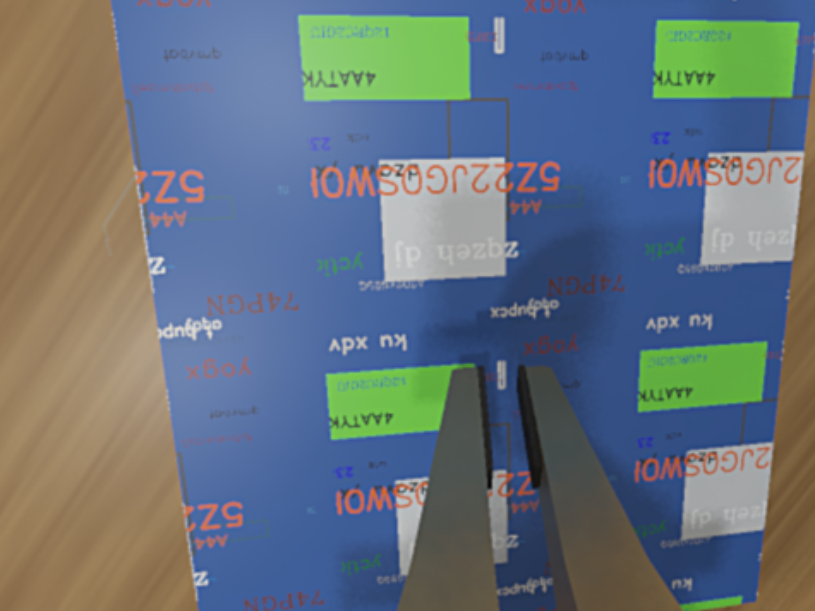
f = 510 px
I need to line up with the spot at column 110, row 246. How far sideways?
10 cm left.
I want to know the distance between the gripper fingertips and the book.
4 cm.
